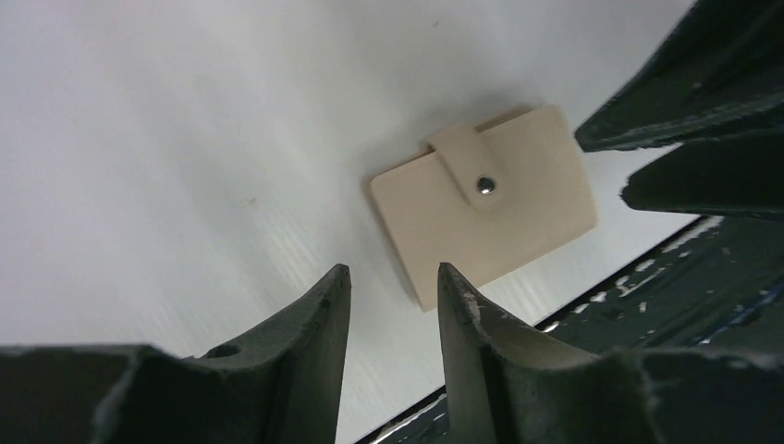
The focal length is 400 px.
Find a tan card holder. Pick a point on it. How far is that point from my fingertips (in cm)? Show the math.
Where the fingertips would meet: pixel (393, 273), depth ~ 14.9 cm
Tan card holder: pixel (485, 203), depth ~ 20.0 cm
Forward = object depth - fingertip depth = 20.0 - 14.9 = 5.1 cm
Right of the fingertips ~ 4.6 cm
Down from the fingertips ~ -2.8 cm
Distance = sqrt(forward**2 + right**2 + down**2) = sqrt(5.1**2 + 4.6**2 + (-2.8)**2) = 7.4 cm
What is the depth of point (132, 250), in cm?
20.1
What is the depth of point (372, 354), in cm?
21.9
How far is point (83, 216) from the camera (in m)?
0.197
